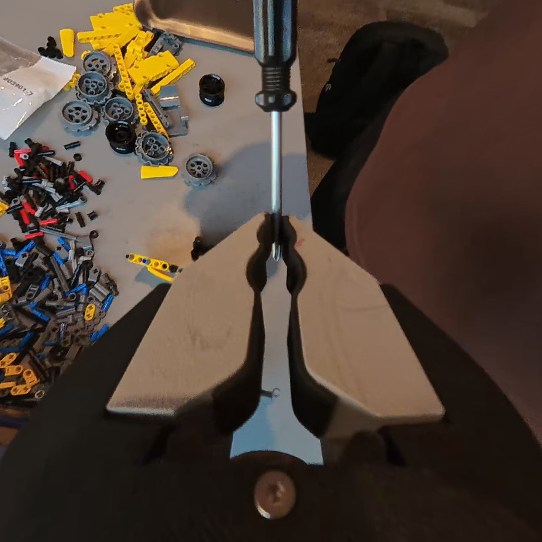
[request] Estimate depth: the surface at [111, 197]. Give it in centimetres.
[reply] 37.6 centimetres.
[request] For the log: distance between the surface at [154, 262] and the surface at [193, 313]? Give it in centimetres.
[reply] 25.2 centimetres.
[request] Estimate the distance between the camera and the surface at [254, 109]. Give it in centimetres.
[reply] 43.0 centimetres.
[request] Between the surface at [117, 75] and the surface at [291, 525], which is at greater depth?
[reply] The surface at [117, 75].
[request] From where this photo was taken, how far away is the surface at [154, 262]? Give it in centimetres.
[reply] 32.2 centimetres.
